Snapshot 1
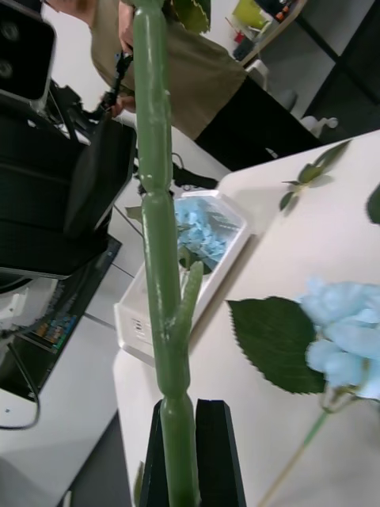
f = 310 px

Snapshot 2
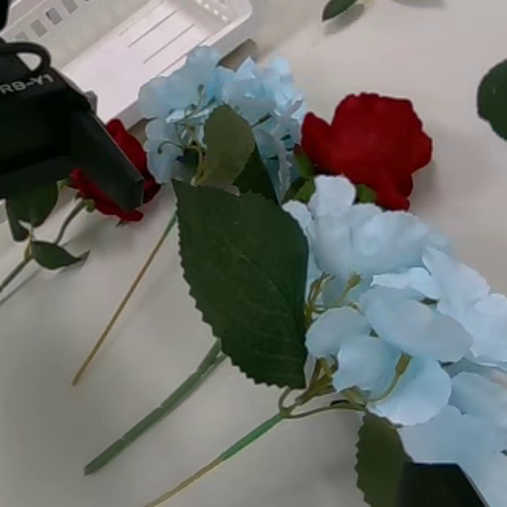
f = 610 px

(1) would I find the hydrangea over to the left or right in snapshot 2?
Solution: left
